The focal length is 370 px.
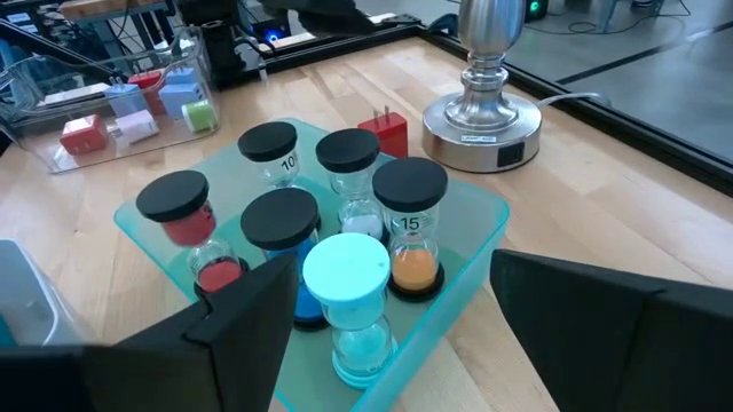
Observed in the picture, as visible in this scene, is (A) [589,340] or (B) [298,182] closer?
(A) [589,340]

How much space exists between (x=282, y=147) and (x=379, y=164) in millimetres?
75

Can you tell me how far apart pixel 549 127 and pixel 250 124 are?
0.391 metres

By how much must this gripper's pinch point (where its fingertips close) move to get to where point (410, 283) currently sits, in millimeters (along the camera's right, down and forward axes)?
(23, 39, 165)

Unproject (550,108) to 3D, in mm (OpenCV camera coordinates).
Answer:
(235, -123, 470)

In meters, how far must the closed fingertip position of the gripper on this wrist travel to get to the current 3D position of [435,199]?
0.116

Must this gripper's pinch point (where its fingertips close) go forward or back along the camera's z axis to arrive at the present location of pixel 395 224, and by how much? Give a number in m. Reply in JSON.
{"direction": "forward", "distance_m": 0.132}

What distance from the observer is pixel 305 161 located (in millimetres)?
401

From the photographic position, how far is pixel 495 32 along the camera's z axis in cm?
33.4

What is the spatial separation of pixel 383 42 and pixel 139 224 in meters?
0.571

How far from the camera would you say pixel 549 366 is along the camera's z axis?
8.0cm

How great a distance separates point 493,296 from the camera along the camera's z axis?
0.907 feet

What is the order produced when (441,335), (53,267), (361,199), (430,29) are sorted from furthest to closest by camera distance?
(430,29), (53,267), (361,199), (441,335)

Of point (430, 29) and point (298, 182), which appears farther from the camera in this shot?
point (430, 29)

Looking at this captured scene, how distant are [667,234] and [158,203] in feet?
1.267

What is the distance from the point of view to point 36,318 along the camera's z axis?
21.3cm

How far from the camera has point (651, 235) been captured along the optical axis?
301 mm

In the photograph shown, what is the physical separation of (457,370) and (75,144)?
55.2 centimetres

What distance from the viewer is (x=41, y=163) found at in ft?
1.676

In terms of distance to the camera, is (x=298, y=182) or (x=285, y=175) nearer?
(x=285, y=175)

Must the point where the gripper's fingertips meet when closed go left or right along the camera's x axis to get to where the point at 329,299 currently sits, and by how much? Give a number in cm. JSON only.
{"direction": "left", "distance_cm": 2.7}

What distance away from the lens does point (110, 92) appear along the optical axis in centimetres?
52.3

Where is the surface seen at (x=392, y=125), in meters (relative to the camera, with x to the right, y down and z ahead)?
(0.027, -0.079, 0.372)

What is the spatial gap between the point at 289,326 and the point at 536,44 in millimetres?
3305

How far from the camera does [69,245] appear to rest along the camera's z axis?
0.373 metres

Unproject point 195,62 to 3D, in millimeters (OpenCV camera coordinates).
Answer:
(-247, -207, 538)

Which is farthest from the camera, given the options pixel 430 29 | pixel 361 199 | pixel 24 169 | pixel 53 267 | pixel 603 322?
pixel 430 29
